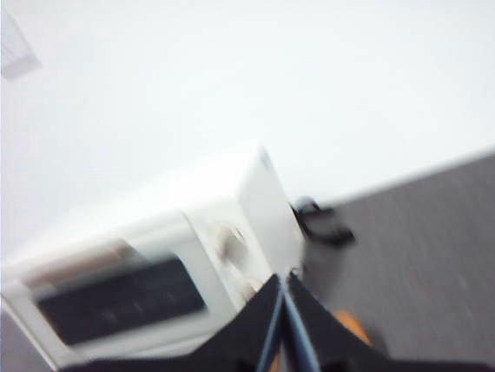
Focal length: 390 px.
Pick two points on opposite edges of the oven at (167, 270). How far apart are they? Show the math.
True span ≈ 40.8 cm
Edges: (22, 329), (294, 220)
Span in the image = √((294 − 22)² + (329 − 220)²) = 293 px
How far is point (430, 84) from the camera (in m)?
0.711
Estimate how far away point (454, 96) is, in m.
0.717
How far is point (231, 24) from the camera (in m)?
0.685
